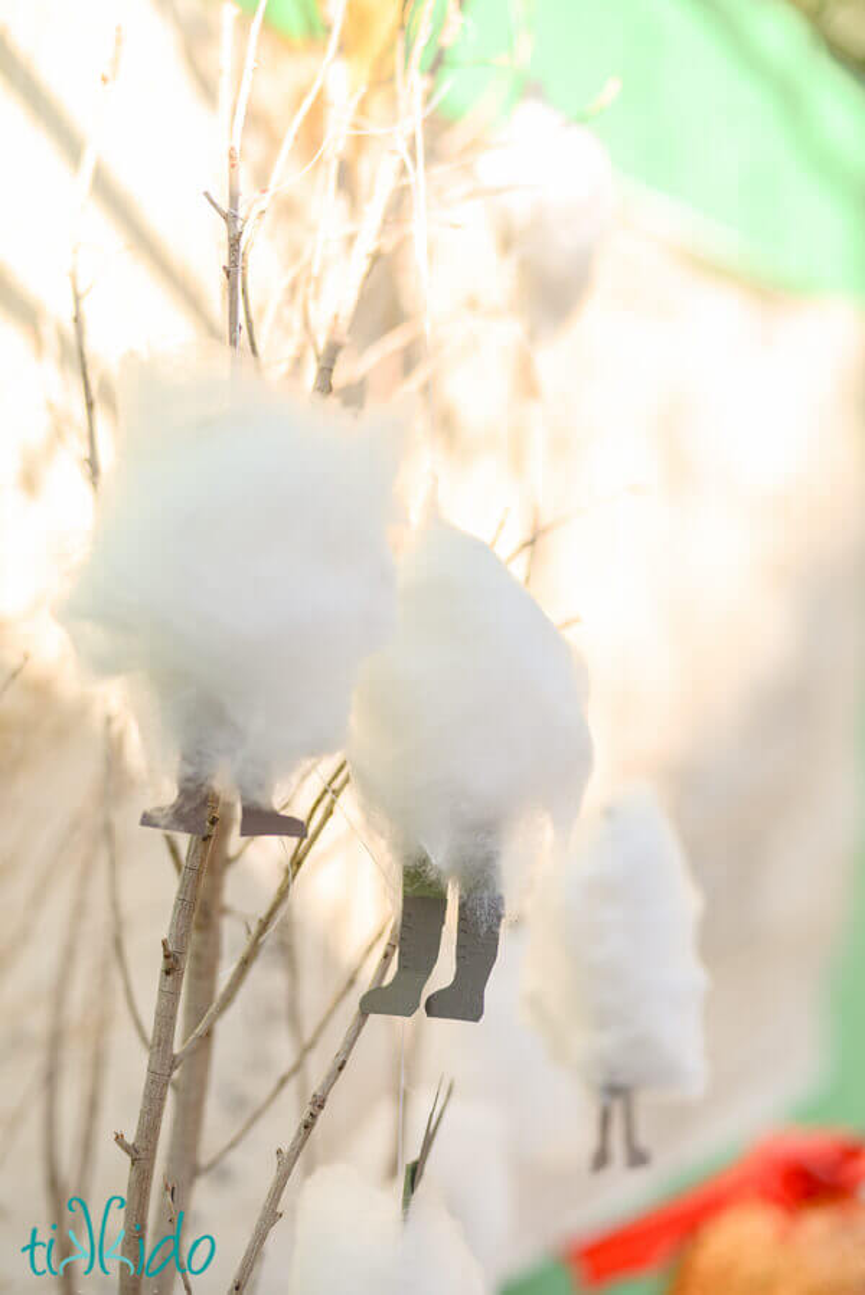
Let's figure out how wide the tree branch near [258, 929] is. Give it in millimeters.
7 millimetres.

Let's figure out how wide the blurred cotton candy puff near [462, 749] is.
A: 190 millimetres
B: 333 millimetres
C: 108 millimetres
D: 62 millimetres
C

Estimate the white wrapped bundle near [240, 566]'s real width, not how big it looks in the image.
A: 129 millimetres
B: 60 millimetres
A

